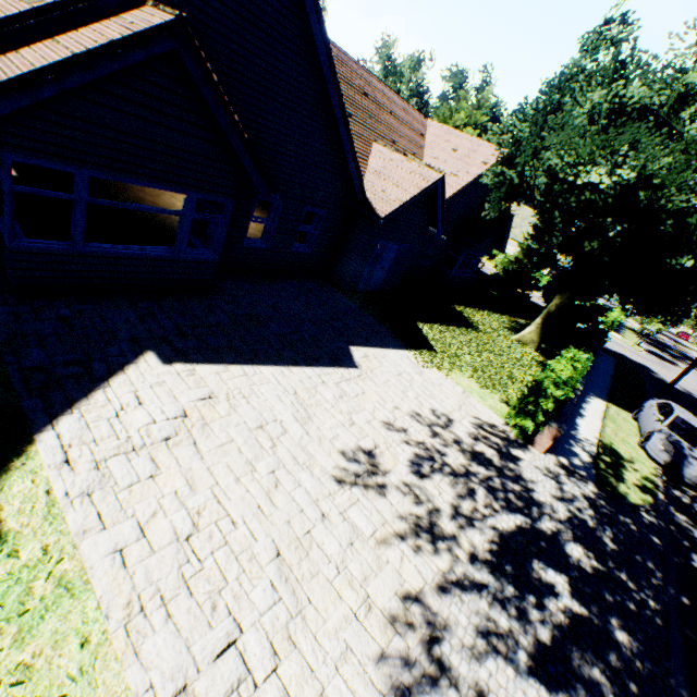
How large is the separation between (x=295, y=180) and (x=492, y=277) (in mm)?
19978

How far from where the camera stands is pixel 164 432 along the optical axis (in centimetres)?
556

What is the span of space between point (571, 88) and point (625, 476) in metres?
14.3

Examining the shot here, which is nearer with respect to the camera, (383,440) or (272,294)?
(383,440)

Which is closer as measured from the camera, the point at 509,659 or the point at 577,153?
the point at 509,659

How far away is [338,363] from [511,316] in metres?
17.9

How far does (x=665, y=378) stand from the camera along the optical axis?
27859 mm

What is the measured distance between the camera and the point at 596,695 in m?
4.86

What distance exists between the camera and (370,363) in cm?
1019

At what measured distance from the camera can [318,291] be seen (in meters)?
13.1

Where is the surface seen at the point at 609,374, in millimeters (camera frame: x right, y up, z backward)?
(15589, -1530, -20828)

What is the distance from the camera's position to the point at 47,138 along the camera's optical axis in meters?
5.73

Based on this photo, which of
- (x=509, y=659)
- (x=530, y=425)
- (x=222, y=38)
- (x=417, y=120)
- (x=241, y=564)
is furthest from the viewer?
(x=417, y=120)

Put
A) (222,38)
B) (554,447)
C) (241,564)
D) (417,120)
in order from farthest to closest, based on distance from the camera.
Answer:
(417,120) → (554,447) → (222,38) → (241,564)

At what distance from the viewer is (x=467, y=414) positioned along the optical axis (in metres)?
10.0

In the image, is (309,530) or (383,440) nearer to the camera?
(309,530)

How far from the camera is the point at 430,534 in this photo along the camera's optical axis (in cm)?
606

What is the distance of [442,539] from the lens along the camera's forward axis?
6070 millimetres

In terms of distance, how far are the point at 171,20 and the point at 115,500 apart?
23.4 ft

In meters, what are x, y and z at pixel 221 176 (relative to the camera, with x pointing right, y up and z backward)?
(-2.94, 3.97, -8.07)

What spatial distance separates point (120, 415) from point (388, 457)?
16.0 feet

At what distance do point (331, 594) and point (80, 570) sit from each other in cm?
294

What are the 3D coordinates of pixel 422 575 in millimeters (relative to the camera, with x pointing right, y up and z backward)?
(1130, -3492, -5359)
